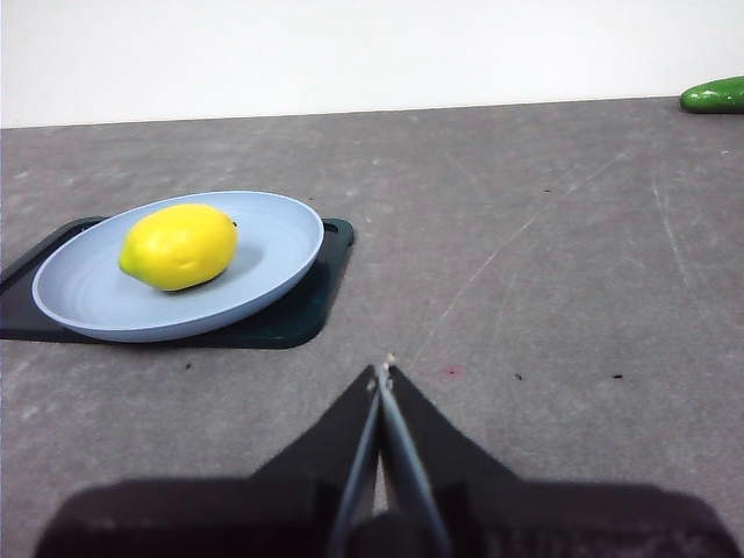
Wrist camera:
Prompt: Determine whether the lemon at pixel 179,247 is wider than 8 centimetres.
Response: nope

